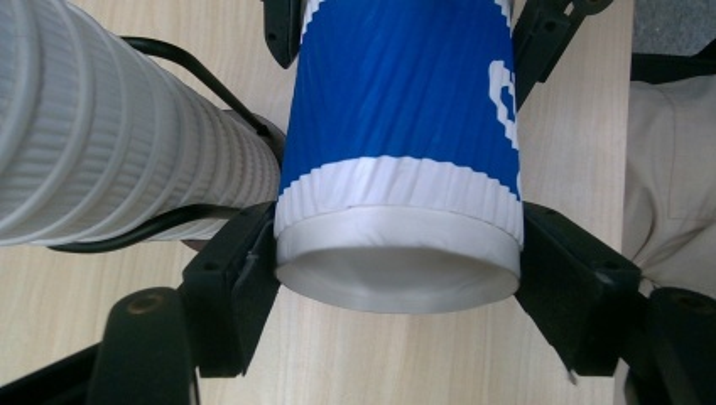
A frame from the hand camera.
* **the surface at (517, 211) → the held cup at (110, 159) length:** 11.2 cm.
